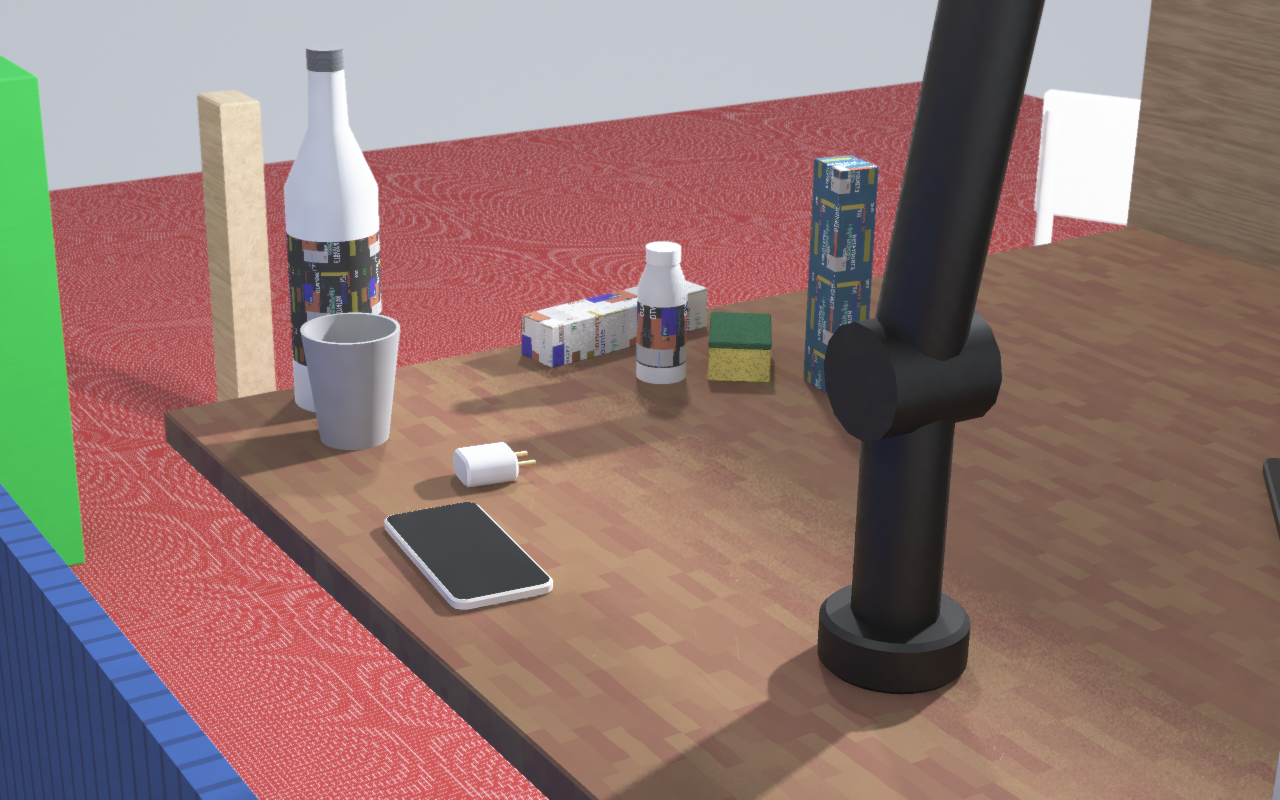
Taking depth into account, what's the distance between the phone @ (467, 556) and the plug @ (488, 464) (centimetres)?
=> 14 centimeters
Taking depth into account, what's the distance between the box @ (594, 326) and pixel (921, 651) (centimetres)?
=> 65 centimeters
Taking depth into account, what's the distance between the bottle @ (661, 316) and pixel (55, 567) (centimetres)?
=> 76 centimeters
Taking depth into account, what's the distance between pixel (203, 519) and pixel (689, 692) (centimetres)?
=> 257 centimeters
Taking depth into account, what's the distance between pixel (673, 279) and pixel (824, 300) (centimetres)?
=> 13 centimeters
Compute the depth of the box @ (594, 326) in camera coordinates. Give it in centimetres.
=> 173 centimeters
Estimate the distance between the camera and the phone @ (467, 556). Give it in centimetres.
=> 133 centimeters
